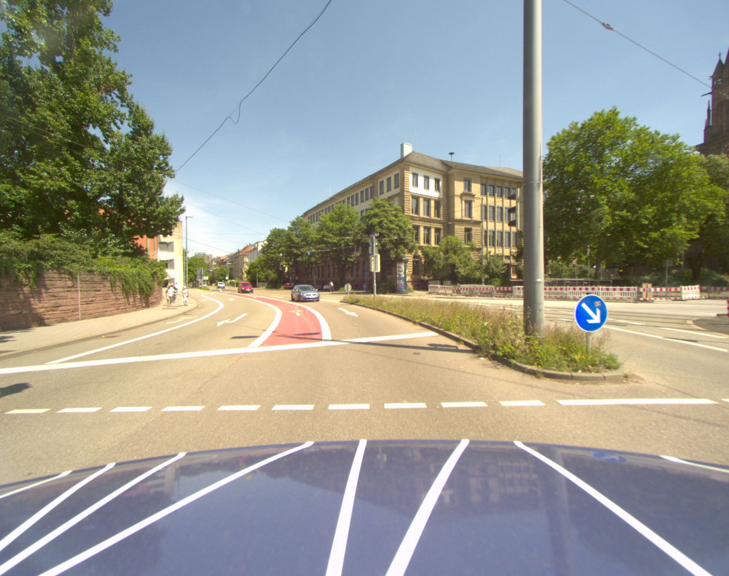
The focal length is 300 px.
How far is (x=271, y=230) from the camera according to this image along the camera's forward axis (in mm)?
77358

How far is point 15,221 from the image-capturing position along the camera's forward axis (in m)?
23.4

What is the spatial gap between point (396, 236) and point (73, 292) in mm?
28898

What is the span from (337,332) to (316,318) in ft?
14.0

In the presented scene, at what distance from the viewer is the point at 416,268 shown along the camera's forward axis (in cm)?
4727

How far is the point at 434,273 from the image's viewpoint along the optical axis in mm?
45437

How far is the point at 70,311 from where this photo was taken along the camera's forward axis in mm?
13111

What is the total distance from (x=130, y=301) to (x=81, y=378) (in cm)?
1453

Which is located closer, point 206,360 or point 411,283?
point 206,360

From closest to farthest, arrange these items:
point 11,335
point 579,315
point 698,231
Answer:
point 579,315, point 11,335, point 698,231

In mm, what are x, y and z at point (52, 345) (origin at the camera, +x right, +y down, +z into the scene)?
(-9370, 1723, 9018)

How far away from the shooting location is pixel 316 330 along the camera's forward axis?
35.5ft

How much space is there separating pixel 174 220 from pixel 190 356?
22.2m

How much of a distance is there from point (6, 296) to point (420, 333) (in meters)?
14.5

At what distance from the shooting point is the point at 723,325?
10612mm

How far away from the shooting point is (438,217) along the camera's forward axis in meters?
49.9

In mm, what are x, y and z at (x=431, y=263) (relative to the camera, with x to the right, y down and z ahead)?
(10032, -3590, 45064)

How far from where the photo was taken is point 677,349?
695 cm

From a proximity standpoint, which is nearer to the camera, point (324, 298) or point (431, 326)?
point (431, 326)

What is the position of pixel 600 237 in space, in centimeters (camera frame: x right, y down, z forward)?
(2863, -614, 3666)

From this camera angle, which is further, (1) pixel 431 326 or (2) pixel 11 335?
(2) pixel 11 335

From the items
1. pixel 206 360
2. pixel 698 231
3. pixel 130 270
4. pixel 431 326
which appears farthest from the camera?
pixel 698 231

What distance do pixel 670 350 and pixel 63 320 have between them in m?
20.6
